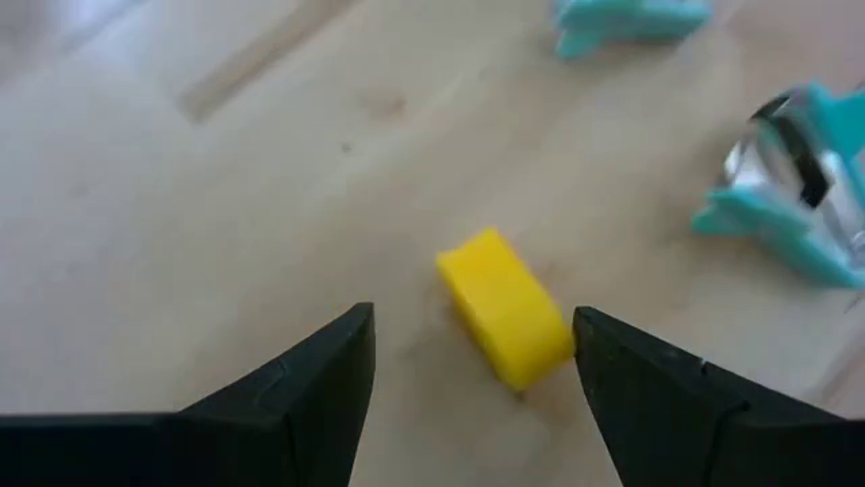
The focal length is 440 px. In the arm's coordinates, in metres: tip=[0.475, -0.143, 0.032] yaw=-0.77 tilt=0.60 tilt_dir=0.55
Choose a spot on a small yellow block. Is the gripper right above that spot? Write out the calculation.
Small yellow block: pixel (504, 307)
Going straight down, the gripper lands at: (446, 331)
Error right in the image ≈ 0.013 m
Error up in the image ≈ 0.005 m
Image right, in the arm's axes = (cos(yaw), sin(yaw)) = (cos(-0.77), sin(-0.77)) = (0.718, -0.696)
Image up, in the arm's axes = (-sin(yaw), cos(yaw)) = (0.696, 0.718)
Move = error right * image right + error up * image up = 0.013 * (0.718, -0.696) + 0.005 * (0.696, 0.718) = (0.013, -0.005) m
Goal = tip + move = (0.475, -0.143) + (0.013, -0.005) = (0.488, -0.148) m
Length of the move = sqrt(0.013^2 + (-0.005)^2) = 0.014 m
Lined up (within 0.02 m)? 0.014 < 0.02, so yes
